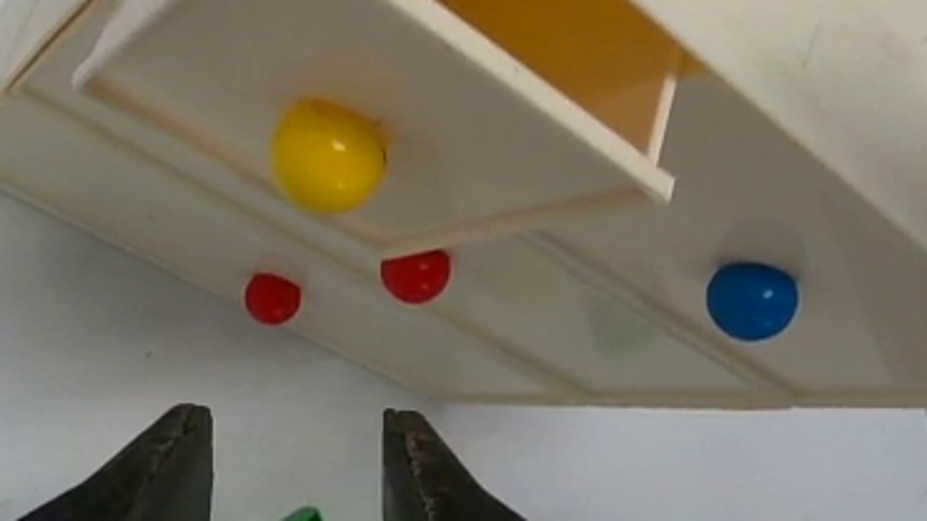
The yellow knob near (326, 154) is the target; the vertical direction the top drawer near (374, 61) needs to travel in the image is down.
Best lateral move for the gripper to clear the top drawer near (374, 61): left.
